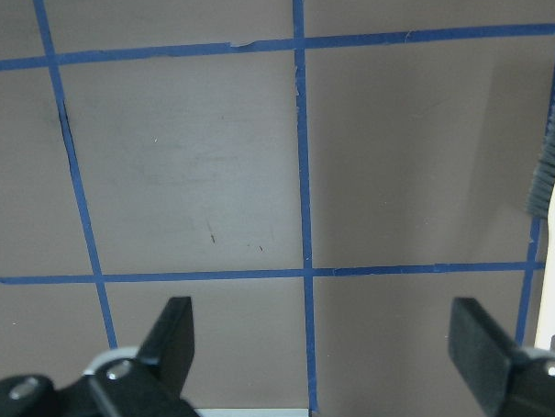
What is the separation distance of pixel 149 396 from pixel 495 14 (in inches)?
16.71

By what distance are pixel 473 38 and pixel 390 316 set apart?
29.1 cm

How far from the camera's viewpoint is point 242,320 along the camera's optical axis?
0.482 m

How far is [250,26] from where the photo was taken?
0.391 m

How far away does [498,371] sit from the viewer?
0.107m

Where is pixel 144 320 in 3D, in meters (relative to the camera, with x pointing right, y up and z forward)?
(-0.153, -0.129, 0.493)

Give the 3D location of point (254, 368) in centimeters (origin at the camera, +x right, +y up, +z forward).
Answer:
(-2.7, -18.8, 49.8)

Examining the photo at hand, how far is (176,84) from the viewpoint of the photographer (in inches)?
16.18

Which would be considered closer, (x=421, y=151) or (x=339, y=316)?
(x=421, y=151)

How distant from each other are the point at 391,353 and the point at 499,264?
0.151m

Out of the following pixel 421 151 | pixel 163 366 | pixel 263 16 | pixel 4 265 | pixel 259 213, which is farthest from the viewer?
pixel 4 265

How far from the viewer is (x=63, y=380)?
520mm

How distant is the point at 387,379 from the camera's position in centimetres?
48.3

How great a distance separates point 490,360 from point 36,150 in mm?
459

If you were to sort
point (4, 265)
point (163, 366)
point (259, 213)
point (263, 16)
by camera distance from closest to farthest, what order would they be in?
point (163, 366) < point (263, 16) < point (259, 213) < point (4, 265)

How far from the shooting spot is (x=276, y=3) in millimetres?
385

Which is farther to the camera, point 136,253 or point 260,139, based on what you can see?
point 136,253

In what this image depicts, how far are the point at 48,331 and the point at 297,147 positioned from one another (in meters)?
0.365

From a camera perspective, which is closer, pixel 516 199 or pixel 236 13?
pixel 236 13

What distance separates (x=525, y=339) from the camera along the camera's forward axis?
46.1cm

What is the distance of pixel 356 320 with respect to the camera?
0.468 m

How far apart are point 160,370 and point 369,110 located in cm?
35.3

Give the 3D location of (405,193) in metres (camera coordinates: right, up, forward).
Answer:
(0.130, 0.015, 0.426)
